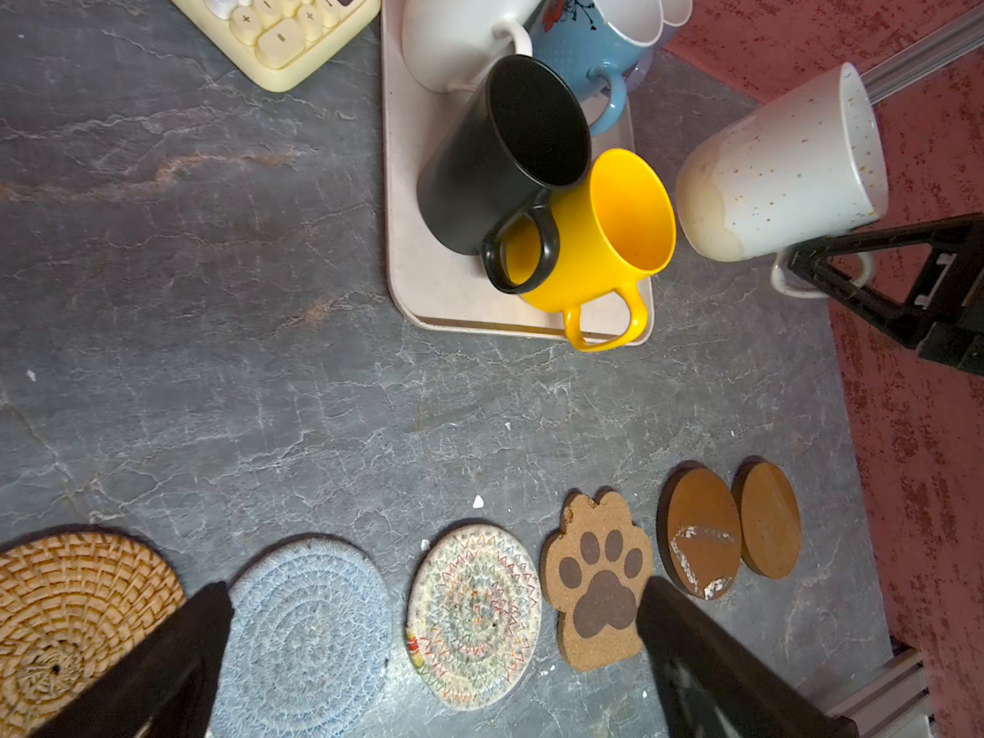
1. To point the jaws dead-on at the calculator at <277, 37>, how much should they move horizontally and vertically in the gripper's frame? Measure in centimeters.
left by 9.7, then up by 14.4
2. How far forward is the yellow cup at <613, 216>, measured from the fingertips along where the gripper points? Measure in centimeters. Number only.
26.9
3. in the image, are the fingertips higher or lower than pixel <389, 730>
higher
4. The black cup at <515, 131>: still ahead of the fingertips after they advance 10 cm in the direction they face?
yes
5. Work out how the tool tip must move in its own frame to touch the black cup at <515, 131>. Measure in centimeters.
right by 6.2, then up by 9.4, then forward by 27.8
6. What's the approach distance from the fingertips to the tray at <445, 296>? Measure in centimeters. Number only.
24.2
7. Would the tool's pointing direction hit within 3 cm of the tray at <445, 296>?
yes
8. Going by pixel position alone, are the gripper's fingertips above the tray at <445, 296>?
no
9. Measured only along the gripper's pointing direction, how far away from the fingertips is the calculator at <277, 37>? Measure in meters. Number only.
0.265
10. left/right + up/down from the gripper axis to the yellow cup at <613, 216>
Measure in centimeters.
right by 14.0, then up by 4.0
